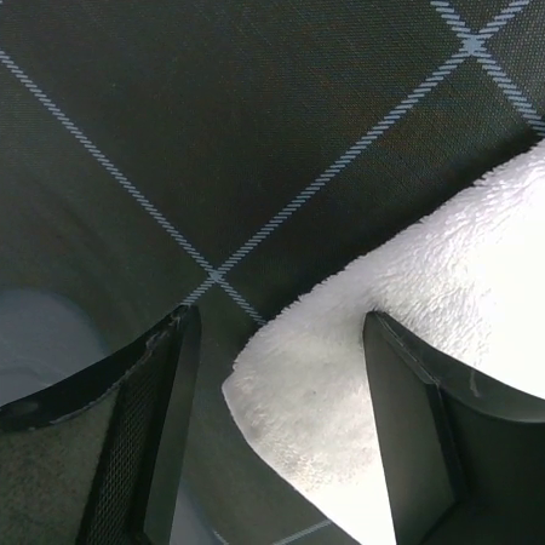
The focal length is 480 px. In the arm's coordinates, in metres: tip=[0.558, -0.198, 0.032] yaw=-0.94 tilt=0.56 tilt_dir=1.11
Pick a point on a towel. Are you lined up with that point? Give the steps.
Towel: pixel (540, 277)
Where the gripper would land: (289, 302)
Offset right in the picture ~ 0.072 m
Offset up in the picture ~ 0.019 m
Picture right, in the arm's axes = (cos(yaw), sin(yaw)) = (cos(-0.94), sin(-0.94)) = (0.590, -0.808)
Picture up, in the arm's axes = (-sin(yaw), cos(yaw)) = (0.808, 0.590)
Move = offset right * picture right + offset up * picture up = 0.072 * (0.590, -0.808) + 0.019 * (0.808, 0.590) = (0.058, -0.047) m
Target = tip + move = (0.558, -0.198) + (0.058, -0.047) = (0.616, -0.245) m
Distance to move = sqrt(0.058**2 + (-0.047)**2) = 0.075 m
Lined up (within 0.02 m)? 0.075 >= 0.02, so no
